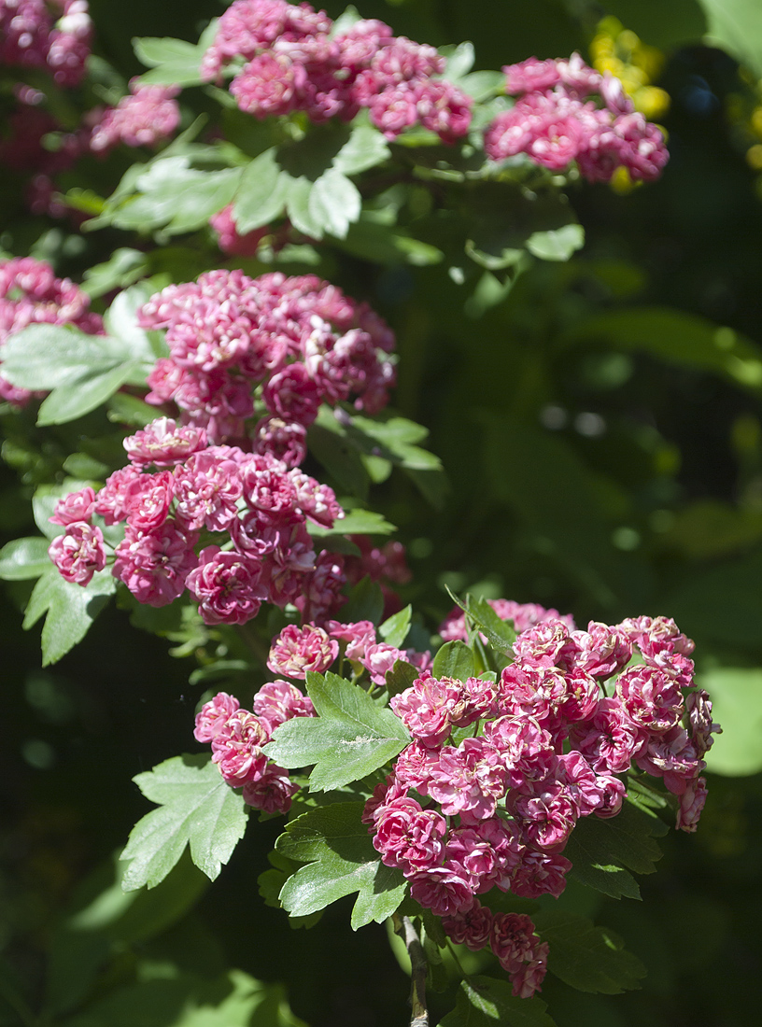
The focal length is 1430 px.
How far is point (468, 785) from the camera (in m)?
0.36
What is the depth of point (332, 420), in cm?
48.4
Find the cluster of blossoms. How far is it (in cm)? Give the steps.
Location: (534, 767)
Edges: (411, 887), (676, 628)
Size in pixels = √((676 − 411)² + (887 − 628)²) = 371 px
Real size ≈ 9.6 cm
Depth = focal length × real size / size in pixels = 1430 × 9.6 / 371 = 37.0 cm
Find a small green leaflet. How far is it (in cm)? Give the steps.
Location: (338, 735)
Edges: (265, 749), (402, 722)
Size in pixels = √((402 − 265)² + (749 − 722)²) = 140 px
Real size ≈ 3.7 cm
Depth = focal length × real size / size in pixels = 1430 × 3.7 / 140 = 37.8 cm
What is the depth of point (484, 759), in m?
0.36
